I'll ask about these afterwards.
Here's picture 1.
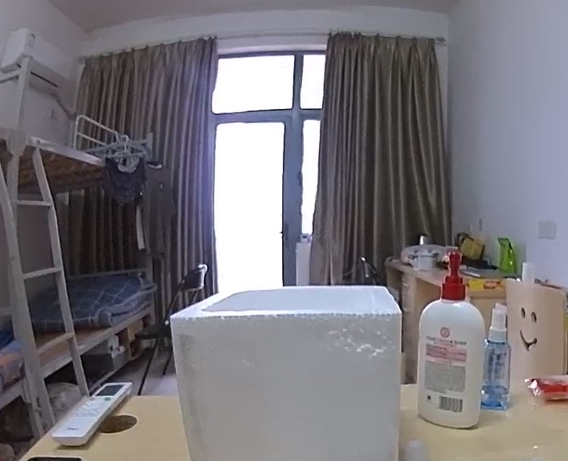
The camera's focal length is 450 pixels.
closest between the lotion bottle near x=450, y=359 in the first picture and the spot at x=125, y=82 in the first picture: The lotion bottle near x=450, y=359 in the first picture.
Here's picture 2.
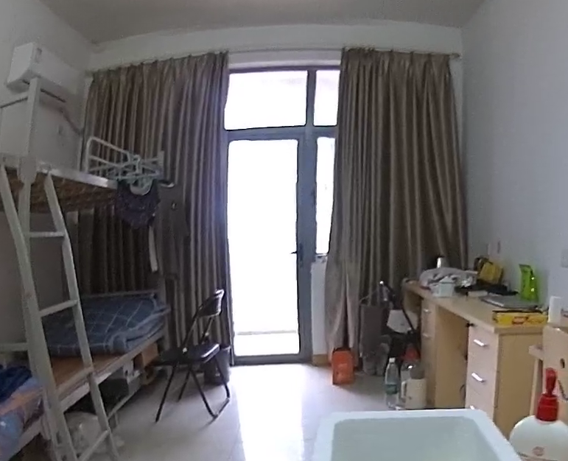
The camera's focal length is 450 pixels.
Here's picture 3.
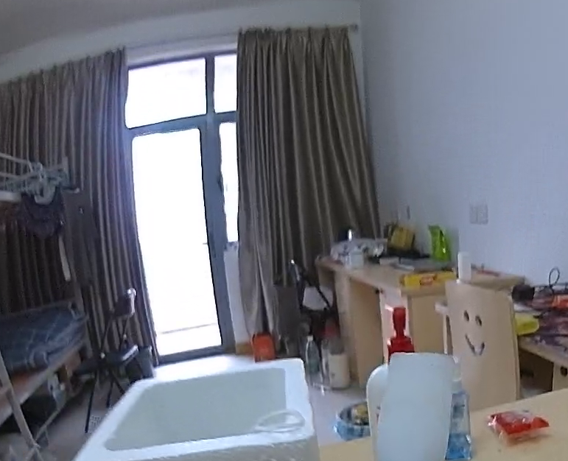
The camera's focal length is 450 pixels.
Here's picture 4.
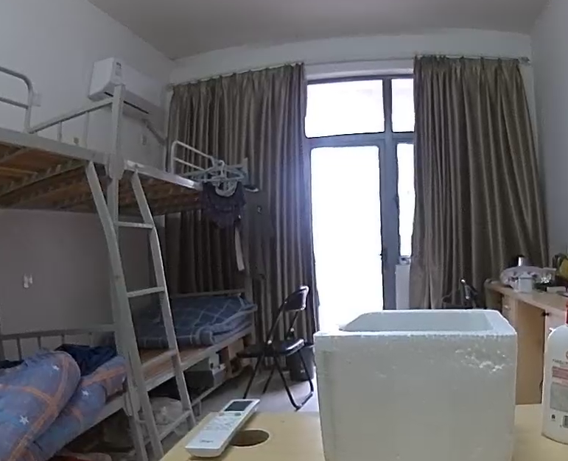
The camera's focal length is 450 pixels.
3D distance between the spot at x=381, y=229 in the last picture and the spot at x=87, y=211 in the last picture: 239.8 cm.
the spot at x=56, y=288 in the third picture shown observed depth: 343.1 cm.
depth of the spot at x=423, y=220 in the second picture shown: 360.7 cm.
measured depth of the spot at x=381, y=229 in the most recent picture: 385.2 cm.
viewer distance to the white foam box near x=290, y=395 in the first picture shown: 31.2 cm.
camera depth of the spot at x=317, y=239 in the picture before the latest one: 365.3 cm.
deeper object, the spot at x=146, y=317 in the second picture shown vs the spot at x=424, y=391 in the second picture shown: The spot at x=146, y=317 in the second picture shown.
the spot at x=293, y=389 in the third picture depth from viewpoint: 33.6 cm.
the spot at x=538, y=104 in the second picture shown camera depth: 232.0 cm.
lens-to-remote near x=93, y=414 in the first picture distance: 49.7 cm.
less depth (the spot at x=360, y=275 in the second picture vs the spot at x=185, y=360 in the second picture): The spot at x=185, y=360 in the second picture.
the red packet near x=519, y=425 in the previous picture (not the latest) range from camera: 45.8 cm.
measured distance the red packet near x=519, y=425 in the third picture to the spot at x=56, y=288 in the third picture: 369.6 cm.
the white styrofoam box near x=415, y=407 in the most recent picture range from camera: 33.8 cm.
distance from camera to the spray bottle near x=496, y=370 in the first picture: 48.5 cm.
